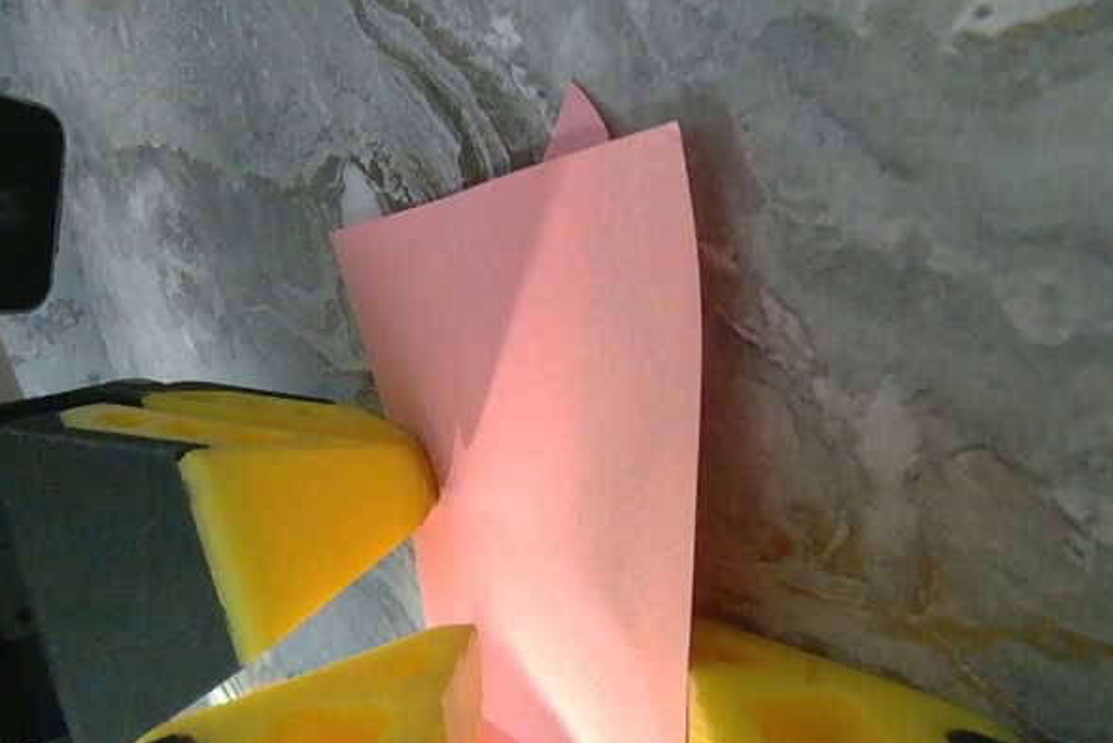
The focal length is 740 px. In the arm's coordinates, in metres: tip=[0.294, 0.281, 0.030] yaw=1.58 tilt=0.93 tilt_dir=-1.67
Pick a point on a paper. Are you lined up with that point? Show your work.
Paper: at (528, 312)
Spot straight below the gripper: (625, 624)
Error right in the picture ≈ -0.022 m
Error up in the picture ≈ 0.039 m
Picture right, in the arm's axes = (cos(yaw), sin(yaw)) = (cos(1.58), sin(1.58)) = (-0.009, 1.000)
Picture up, in the arm's axes = (-sin(yaw), cos(yaw)) = (-1.000, -0.009)
Move = error right · picture right + error up · picture up = -0.022 · (-0.009, 1.000) + 0.039 · (-1.000, -0.009) = (-0.039, -0.022) m
Target = tip + move = (0.294, 0.281) + (-0.039, -0.022) = (0.255, 0.259) m
Distance to move = √((-0.039)² + (-0.022)²) = 0.045 m
Lined up (within 0.02 m)? 0.045 ≥ 0.02, so no
